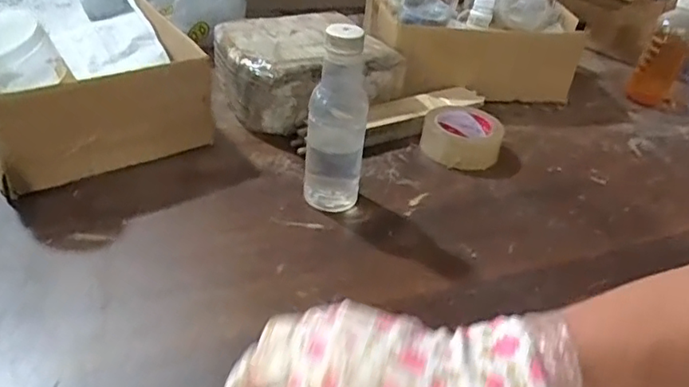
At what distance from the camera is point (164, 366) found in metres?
0.483

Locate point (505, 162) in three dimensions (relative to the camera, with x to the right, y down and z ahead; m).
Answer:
(0.219, -0.043, 0.789)

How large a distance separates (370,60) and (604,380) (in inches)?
23.13

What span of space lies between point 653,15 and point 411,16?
1.581 feet

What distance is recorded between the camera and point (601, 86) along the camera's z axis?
1007 millimetres

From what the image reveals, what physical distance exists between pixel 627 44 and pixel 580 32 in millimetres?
300

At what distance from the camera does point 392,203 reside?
0.704m

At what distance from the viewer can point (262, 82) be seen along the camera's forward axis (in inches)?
28.90

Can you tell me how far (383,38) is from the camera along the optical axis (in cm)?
89.4

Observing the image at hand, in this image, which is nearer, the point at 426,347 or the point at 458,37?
the point at 426,347

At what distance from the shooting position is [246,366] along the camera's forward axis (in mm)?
298

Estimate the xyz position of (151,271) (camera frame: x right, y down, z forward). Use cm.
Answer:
(-18.9, 7.6, 57.0)

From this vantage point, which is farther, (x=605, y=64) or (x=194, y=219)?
(x=605, y=64)

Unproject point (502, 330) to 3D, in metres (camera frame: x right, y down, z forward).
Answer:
(0.081, 0.070, 0.297)

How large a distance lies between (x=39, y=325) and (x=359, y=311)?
0.332 m

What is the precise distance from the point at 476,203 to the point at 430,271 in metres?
0.151

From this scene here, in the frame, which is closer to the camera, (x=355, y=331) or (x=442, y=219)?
(x=355, y=331)

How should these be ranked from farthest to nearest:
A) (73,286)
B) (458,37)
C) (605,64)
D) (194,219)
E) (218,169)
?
(605,64) → (458,37) → (218,169) → (194,219) → (73,286)

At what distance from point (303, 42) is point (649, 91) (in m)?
0.590

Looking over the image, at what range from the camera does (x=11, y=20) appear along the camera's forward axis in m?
0.580

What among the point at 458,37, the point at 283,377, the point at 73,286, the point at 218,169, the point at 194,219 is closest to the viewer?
the point at 283,377

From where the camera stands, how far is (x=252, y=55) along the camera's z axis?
756 millimetres

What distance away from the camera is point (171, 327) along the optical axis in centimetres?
52.1
